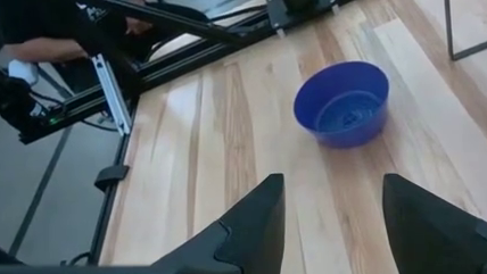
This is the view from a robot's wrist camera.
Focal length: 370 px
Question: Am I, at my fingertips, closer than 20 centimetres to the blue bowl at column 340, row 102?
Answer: no

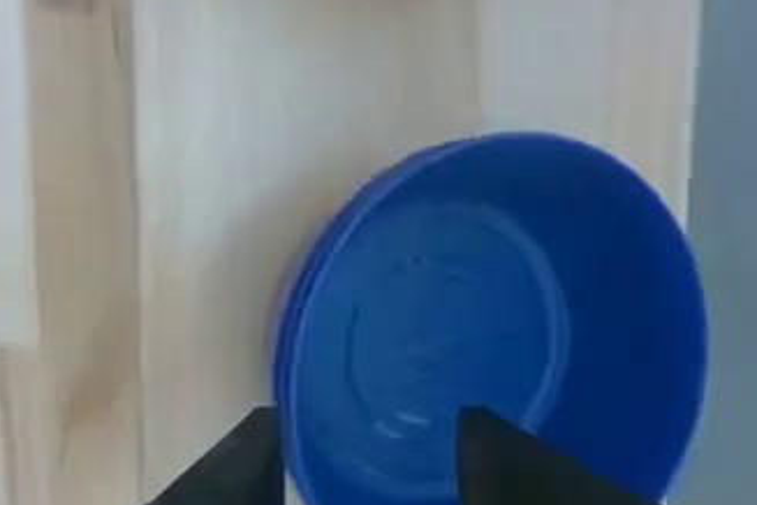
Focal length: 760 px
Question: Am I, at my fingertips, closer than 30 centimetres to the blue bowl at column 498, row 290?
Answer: yes

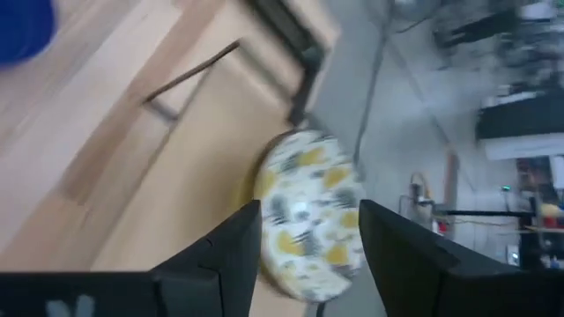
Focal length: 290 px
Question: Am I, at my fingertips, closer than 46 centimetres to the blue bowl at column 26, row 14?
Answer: yes

